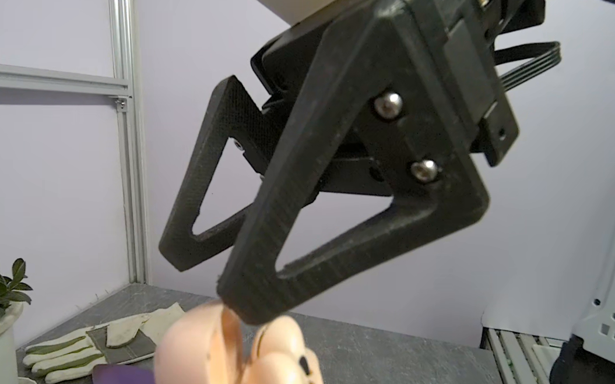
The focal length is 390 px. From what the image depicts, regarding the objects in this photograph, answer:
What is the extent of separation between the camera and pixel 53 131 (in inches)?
25.76

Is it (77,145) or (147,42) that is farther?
(147,42)

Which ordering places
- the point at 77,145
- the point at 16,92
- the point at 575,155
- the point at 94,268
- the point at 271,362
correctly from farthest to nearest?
the point at 94,268 → the point at 77,145 → the point at 575,155 → the point at 16,92 → the point at 271,362

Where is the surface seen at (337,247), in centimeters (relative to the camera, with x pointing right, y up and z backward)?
(0.8, -1.5, -11.0)

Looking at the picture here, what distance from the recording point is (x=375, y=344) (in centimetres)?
64.2

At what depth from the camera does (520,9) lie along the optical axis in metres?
0.17

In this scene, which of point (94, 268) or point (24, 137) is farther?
point (94, 268)

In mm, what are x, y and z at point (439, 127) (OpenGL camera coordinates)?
(34, 15, -108)

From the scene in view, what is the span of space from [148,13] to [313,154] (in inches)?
32.40

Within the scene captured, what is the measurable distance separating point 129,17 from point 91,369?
620 mm

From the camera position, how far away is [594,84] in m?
0.64

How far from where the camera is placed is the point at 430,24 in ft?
0.34

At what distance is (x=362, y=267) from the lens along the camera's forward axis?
11.3cm

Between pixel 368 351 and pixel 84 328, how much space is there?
0.47 metres

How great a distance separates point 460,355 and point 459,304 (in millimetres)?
125

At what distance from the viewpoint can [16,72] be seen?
0.55m

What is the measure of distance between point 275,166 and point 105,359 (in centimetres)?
56.4

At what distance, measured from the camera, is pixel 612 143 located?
64.6 cm

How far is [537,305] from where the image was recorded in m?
0.70

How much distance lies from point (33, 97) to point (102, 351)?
40.0 cm

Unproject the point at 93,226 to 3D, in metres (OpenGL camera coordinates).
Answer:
(-0.429, -0.066, -0.746)

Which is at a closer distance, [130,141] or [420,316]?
[420,316]

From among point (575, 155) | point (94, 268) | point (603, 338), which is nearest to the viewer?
point (603, 338)
